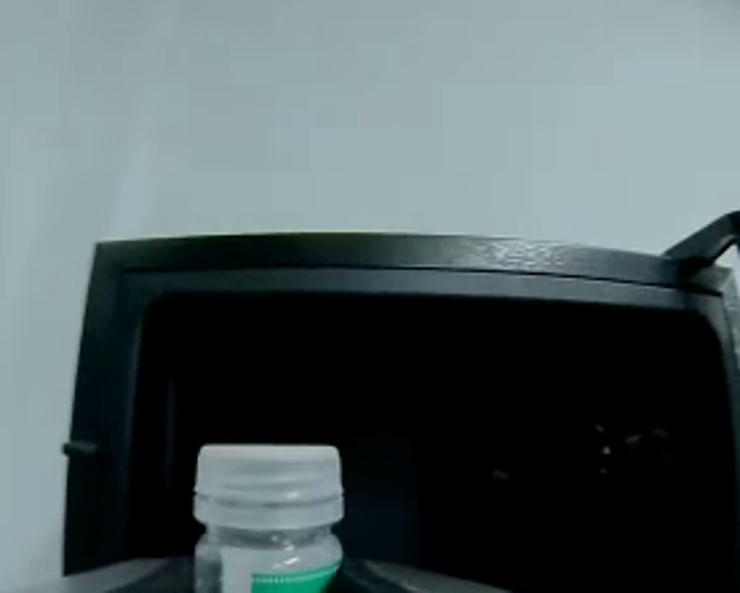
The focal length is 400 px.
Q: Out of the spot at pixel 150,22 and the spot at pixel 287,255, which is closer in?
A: The spot at pixel 287,255.
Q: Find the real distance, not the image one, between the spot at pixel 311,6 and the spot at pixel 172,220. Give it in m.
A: 0.587 metres.
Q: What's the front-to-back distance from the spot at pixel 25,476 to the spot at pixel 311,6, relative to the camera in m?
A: 0.442 metres.
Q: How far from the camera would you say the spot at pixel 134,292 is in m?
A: 0.180 metres.
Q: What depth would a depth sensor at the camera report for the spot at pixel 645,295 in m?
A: 0.212 metres.
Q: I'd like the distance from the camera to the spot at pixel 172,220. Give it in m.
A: 0.576 metres.
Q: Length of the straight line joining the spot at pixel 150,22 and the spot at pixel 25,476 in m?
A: 0.907 metres.
